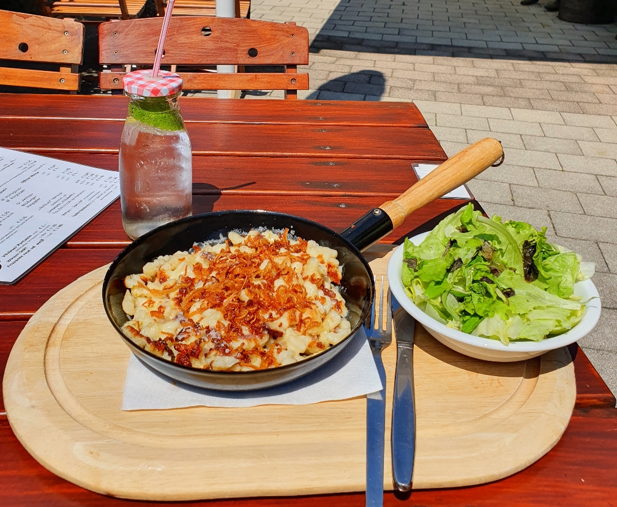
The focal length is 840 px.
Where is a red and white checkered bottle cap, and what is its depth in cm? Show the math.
Position in the image: (152, 84)
Edges: (122, 82), (181, 84)
Size in the image = √((181 - 122)² + (84 - 82)²) = 59 px
True size ≈ 4.9 cm
Distance from the camera = focal length · true size / size in the image = 840 · 4.9 / 59 = 69.8 cm
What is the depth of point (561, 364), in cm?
65.3
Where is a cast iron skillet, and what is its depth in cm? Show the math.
Position in the image: (306, 230)
Edges: (118, 333), (500, 156)
Size in the image = √((500 - 118)² + (333 - 156)²) = 421 px
True size ≈ 36.5 cm
Distance from the camera = focal length · true size / size in the image = 840 · 36.5 / 421 = 72.8 cm
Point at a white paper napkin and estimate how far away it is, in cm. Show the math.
Position in the image: (295, 392)
Edges: (125, 395), (377, 373)
Size in the image = √((377 - 125)² + (395 - 373)²) = 253 px
True size ≈ 18.7 cm
Distance from the camera = focal length · true size / size in the image = 840 · 18.7 / 253 = 62.1 cm
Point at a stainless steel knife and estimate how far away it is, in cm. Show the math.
Position in the image: (404, 402)
Edges: (393, 296), (404, 490)
Size in the image = √((404 - 393)² + (490 - 296)²) = 194 px
True size ≈ 14.0 cm
Distance from the camera = focal length · true size / size in the image = 840 · 14.0 / 194 = 60.6 cm
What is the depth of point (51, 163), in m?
0.918
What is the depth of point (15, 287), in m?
0.722
